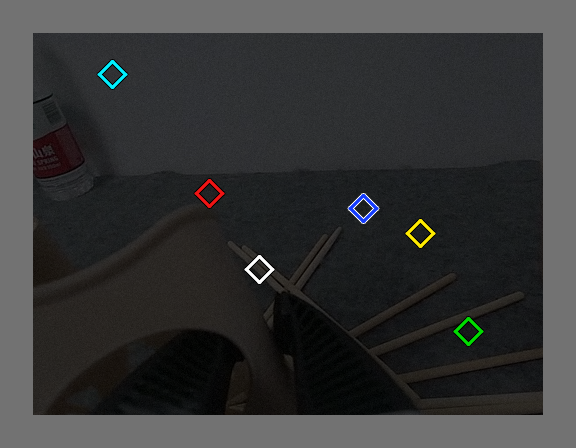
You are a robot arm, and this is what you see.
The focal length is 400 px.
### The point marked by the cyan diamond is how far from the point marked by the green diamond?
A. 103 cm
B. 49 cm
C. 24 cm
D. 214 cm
B

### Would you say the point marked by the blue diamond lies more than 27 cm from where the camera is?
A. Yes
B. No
A

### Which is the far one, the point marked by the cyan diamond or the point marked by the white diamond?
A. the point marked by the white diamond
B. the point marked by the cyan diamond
B

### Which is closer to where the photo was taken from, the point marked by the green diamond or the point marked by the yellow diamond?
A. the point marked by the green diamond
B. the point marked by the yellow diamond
A

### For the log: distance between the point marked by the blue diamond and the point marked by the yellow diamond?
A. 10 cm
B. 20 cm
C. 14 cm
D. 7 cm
D

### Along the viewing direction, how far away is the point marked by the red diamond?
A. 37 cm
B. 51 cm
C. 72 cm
B

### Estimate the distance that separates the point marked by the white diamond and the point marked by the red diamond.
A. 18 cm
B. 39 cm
A

